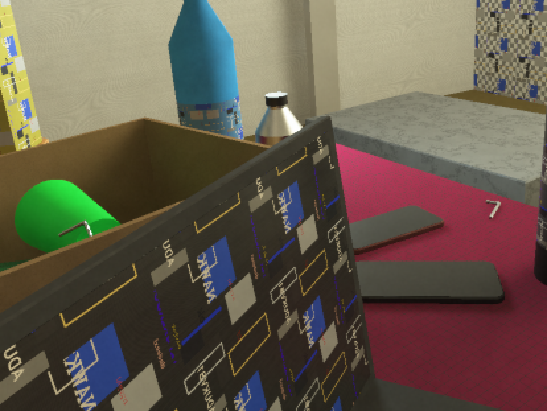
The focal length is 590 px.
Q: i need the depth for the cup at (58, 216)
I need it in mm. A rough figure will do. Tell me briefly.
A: 541 millimeters, roughly.
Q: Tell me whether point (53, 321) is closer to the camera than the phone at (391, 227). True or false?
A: True.
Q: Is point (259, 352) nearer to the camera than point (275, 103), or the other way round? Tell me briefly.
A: Point (259, 352).
